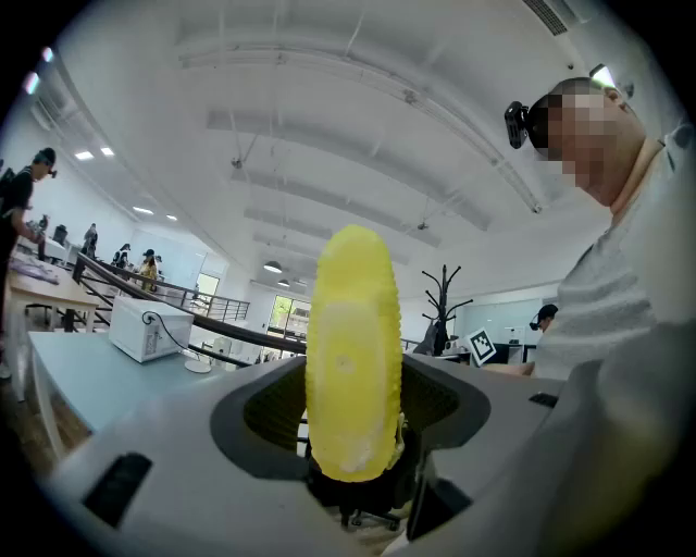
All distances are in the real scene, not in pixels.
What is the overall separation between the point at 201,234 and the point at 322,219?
2807 millimetres

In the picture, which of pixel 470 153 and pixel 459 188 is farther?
pixel 459 188

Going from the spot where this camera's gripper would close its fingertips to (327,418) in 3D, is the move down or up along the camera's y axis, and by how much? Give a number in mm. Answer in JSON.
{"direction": "down", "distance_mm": 21}

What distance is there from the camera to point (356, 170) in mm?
2487

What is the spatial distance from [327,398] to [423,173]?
9.914ft

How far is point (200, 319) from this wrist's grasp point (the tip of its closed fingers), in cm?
122.5

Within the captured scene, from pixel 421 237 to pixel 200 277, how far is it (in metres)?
6.59

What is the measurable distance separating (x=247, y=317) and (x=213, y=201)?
16.265 ft

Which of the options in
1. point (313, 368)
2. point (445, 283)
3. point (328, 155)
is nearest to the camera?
point (313, 368)

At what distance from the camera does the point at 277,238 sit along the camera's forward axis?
512.7 cm

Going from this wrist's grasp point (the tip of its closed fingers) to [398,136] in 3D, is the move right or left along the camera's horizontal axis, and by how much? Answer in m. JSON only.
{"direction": "right", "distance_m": 0.659}

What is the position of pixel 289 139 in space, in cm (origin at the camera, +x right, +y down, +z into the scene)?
(-83.4, -196.2, 185.2)

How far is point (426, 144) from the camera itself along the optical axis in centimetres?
173.0

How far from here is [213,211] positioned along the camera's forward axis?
2.77m

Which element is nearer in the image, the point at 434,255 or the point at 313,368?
the point at 313,368

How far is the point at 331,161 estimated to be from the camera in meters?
2.39

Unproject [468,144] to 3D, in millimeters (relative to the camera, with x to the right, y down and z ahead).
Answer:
(1439, -1617, 1387)

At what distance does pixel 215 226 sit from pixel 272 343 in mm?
3646

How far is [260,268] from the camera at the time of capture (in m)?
6.38

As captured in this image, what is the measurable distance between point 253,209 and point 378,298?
515.5 cm

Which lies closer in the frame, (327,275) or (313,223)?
(327,275)

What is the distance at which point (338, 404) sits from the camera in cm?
7.2

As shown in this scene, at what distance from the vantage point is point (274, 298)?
658.3cm

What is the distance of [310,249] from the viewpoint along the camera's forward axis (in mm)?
5471

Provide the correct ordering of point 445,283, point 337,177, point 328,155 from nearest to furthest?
point 445,283, point 328,155, point 337,177

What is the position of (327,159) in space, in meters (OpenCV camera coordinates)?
(-0.342, -1.954, 2.353)

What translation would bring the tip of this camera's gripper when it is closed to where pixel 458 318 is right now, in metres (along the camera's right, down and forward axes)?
(3.350, 1.182, 4.318)
